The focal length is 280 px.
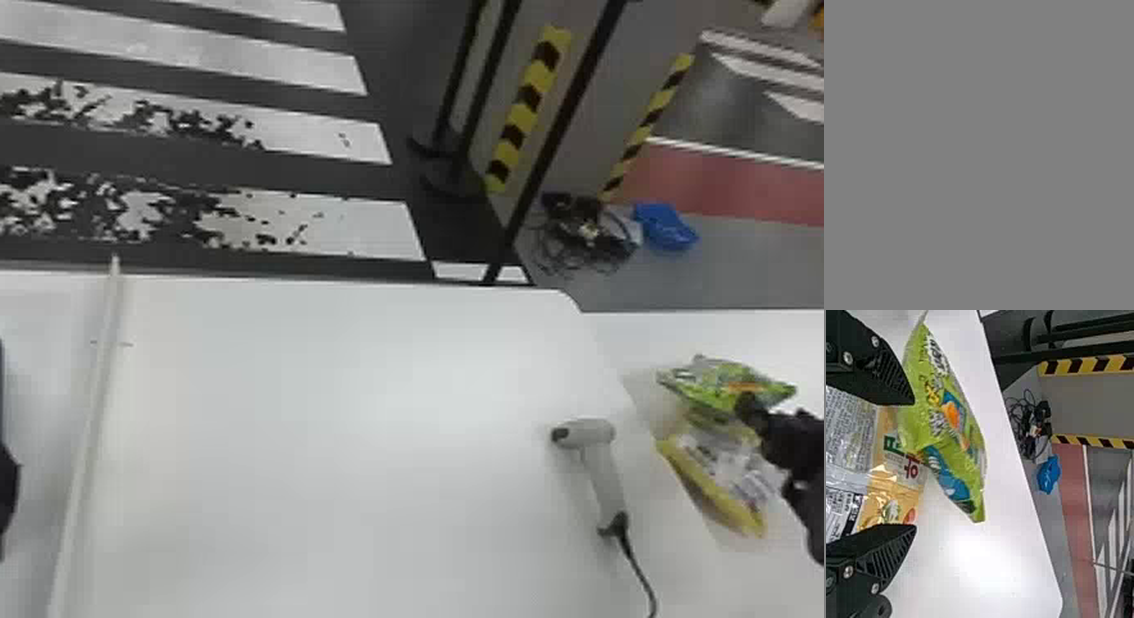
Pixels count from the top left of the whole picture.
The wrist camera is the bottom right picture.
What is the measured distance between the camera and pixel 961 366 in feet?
1.50

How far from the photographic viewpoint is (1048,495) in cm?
261.7

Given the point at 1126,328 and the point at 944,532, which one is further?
the point at 1126,328

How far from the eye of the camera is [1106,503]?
4.82 meters

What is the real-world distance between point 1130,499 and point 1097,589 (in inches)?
125.38

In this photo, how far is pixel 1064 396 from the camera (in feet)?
7.22

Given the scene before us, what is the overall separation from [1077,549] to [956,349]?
12.132 feet

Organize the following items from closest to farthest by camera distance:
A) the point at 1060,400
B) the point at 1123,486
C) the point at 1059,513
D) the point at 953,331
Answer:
the point at 953,331
the point at 1060,400
the point at 1059,513
the point at 1123,486

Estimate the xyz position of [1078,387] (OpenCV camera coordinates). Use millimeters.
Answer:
(766, -597, 2099)

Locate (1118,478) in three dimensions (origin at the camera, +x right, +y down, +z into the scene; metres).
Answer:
(2.831, 0.303, 5.447)

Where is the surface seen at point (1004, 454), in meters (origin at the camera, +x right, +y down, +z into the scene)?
(0.055, -0.021, 0.601)

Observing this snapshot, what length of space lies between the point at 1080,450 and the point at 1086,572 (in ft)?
6.78

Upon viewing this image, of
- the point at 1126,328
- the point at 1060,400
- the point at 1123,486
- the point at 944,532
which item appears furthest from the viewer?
the point at 1123,486

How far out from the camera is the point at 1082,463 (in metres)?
3.38

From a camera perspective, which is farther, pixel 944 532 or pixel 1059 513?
pixel 1059 513

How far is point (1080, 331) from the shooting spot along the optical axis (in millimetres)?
1839

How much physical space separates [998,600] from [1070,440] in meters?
1.94

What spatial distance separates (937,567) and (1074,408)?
2.01 metres

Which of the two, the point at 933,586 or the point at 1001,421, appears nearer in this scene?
the point at 933,586

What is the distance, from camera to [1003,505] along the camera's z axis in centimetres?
62.3

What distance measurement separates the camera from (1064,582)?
3314 millimetres

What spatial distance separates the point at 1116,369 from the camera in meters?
1.81

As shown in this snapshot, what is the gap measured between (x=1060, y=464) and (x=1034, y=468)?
613mm
